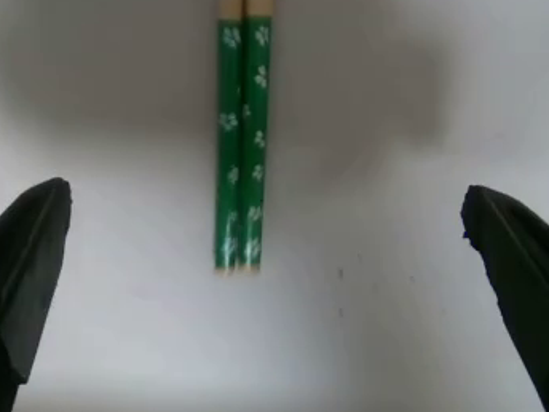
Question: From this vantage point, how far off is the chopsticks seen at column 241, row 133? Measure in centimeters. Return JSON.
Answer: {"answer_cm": 14.6}

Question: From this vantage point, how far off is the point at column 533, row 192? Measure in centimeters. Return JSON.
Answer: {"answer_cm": 15.7}

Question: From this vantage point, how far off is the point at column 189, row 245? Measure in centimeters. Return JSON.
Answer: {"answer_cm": 15.9}

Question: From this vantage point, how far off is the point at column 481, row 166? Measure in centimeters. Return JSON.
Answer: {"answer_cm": 15.3}

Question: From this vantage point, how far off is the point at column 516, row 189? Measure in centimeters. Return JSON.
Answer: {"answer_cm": 15.7}

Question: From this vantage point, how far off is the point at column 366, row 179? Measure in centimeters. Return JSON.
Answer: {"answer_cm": 15.3}

